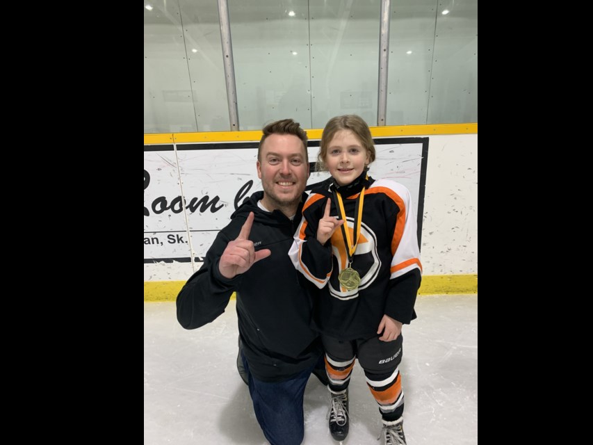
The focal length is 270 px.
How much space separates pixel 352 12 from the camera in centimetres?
198

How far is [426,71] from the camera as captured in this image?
2.03 m

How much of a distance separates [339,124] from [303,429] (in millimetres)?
1156

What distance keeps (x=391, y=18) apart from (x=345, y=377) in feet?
7.75

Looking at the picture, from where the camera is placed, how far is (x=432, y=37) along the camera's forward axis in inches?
79.5

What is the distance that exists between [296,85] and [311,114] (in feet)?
0.81

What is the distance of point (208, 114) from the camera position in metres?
2.13

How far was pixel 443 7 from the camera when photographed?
1.98 metres

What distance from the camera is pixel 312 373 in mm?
1403

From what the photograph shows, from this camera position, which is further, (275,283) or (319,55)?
(319,55)

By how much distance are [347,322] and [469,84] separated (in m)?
2.19

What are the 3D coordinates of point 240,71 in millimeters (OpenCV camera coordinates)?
(-428, -1151, 2062)

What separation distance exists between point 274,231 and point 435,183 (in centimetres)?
144

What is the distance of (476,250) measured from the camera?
77.6 inches

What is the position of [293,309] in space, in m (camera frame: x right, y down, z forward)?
(-0.01, 0.34, 1.02)

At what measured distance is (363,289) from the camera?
888 mm

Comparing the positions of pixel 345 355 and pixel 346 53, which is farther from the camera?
pixel 346 53

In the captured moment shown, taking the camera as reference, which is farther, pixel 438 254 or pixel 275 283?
pixel 438 254

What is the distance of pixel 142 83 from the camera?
0.81 metres

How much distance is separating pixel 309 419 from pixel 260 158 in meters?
1.12

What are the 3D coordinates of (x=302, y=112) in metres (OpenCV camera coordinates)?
(0.05, -0.86, 2.09)
